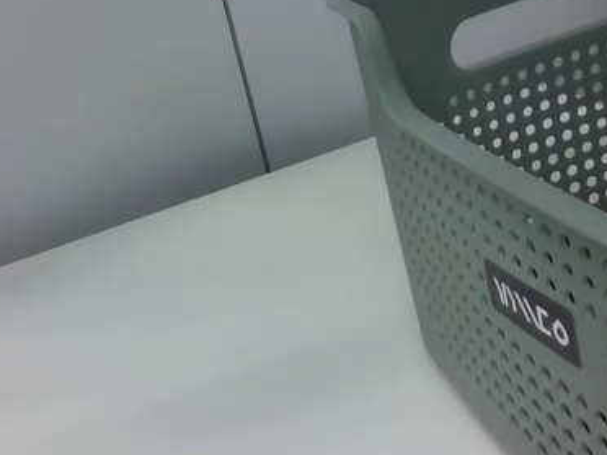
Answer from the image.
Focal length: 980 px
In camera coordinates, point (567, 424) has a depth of 354 millimetres.
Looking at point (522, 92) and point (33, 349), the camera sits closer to point (522, 92).
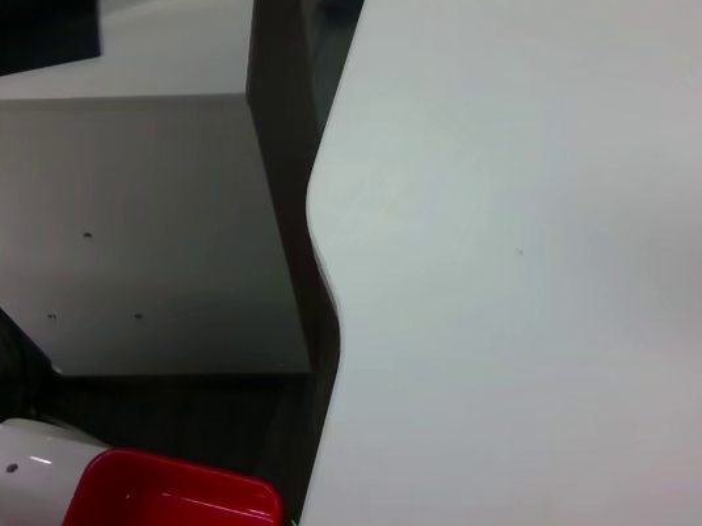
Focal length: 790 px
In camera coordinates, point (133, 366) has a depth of 935 millimetres.
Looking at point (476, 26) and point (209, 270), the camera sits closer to point (476, 26).
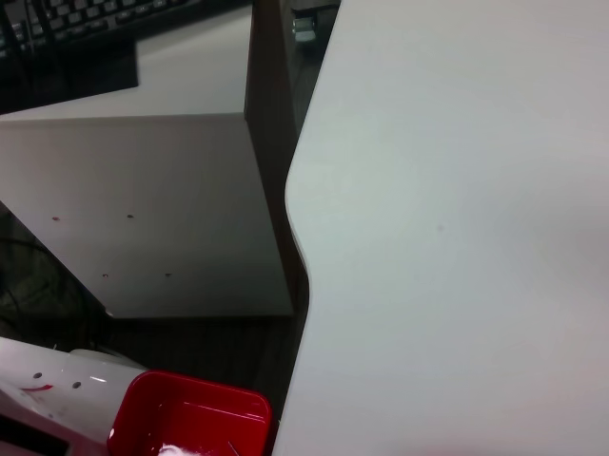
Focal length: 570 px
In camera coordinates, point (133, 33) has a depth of 578 millimetres.
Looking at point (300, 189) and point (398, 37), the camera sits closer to point (300, 189).
